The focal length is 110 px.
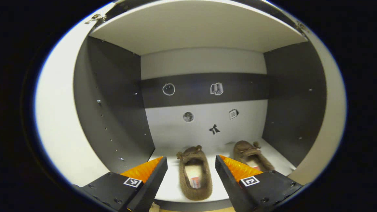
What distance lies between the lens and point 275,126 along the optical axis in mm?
287

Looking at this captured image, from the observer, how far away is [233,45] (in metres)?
0.273

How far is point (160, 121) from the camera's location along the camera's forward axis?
37.2 centimetres

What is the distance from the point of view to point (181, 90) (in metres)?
0.348

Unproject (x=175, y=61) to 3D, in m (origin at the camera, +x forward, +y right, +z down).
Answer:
(0.328, -0.044, -0.173)

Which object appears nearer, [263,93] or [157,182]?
[157,182]

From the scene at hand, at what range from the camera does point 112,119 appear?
0.595 ft

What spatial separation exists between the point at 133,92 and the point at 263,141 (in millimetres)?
565

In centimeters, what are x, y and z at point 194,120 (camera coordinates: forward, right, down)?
(37.0, 2.1, 5.9)

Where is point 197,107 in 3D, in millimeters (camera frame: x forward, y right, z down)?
(361, 33, 6)

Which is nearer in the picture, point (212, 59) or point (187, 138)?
point (212, 59)

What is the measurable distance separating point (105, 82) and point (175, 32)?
0.208 meters

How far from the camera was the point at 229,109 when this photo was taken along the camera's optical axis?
0.362m

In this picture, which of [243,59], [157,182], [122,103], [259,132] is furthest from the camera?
[259,132]

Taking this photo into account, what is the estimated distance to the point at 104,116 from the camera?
15.8 cm

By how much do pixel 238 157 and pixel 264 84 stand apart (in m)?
0.338

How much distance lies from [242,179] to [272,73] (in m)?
0.413

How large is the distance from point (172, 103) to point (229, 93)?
21.0 centimetres

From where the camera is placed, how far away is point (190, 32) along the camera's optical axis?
201 millimetres

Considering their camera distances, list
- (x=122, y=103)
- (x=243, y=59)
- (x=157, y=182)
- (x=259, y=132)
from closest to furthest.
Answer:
(x=157, y=182) < (x=122, y=103) < (x=243, y=59) < (x=259, y=132)

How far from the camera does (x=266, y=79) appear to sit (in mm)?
334

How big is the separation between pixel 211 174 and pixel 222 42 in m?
0.465
